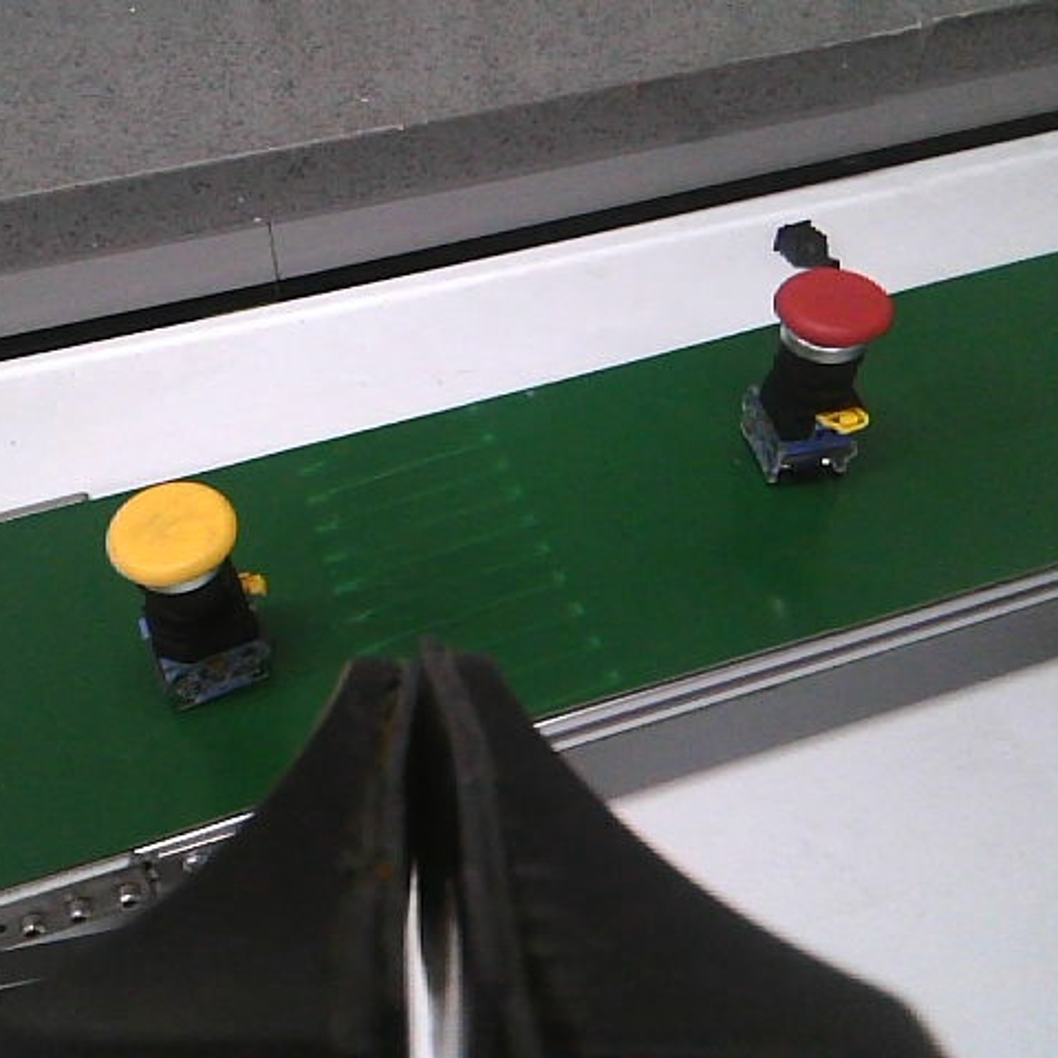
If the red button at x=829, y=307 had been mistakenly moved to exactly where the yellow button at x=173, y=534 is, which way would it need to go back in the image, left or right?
right

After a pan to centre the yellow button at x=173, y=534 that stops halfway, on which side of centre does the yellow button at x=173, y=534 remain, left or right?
left

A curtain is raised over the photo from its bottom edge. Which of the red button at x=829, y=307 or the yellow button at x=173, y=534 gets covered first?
the yellow button

